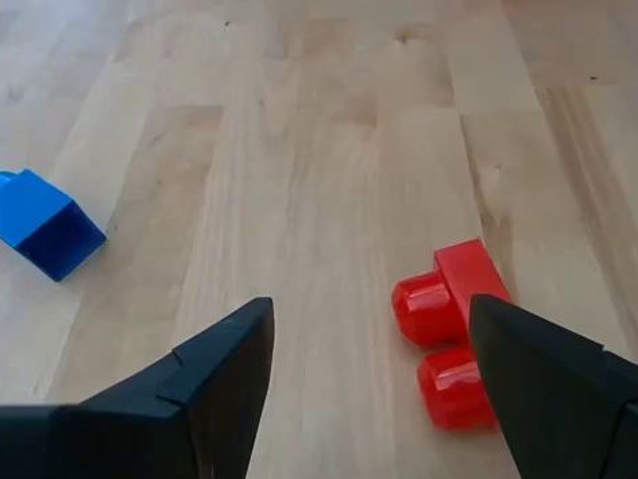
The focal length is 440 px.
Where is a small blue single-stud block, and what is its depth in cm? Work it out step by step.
Location: (22, 208)
Edges: (12, 248), (58, 189)
Size in the image = √((58 − 12)² + (248 − 189)²) = 75 px
Physical size ≈ 3.2 cm
Depth = focal length × physical size / size in the image = 440 × 3.2 / 75 = 18.8 cm
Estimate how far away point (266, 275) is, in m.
0.202
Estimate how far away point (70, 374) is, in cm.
18.2
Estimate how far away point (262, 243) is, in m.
0.212
